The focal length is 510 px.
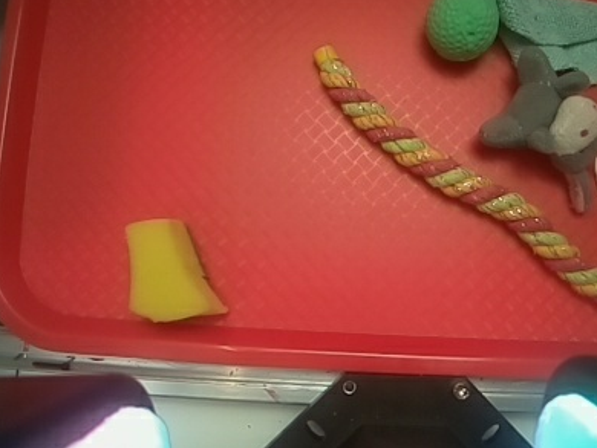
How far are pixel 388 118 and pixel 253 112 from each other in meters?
0.081

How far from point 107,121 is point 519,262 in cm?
25.8

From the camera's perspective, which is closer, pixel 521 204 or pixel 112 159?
pixel 521 204

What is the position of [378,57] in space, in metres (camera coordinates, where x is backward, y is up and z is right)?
(-0.296, 0.099, 0.047)

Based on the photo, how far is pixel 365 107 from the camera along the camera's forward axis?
0.278 m

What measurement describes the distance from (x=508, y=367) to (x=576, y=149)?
0.395 feet

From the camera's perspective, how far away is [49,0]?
32.7 centimetres

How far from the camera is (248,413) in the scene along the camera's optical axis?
0.291 metres

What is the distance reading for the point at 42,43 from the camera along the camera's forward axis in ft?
1.064

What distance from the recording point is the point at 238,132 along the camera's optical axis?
0.302 metres

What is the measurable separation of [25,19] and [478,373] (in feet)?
1.133

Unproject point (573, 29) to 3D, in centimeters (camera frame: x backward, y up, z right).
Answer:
(-27.5, 11.3, 15.9)

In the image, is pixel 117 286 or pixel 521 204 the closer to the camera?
pixel 521 204

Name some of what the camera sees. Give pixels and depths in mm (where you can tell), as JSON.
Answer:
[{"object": "grey plush mouse", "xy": [554, 124], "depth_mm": 247}, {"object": "multicolored rope", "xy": [475, 184]}, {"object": "green ball", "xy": [463, 22], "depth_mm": 255}, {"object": "pale green cloth", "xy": [545, 3], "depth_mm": 278}, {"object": "yellow sponge", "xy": [170, 275], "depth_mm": 266}, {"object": "red tray", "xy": [176, 29], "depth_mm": 314}]

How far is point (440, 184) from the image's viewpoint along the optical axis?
27.1cm

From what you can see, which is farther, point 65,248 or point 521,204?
point 65,248

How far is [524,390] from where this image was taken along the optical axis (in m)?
0.271

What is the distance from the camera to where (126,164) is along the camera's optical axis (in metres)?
0.309
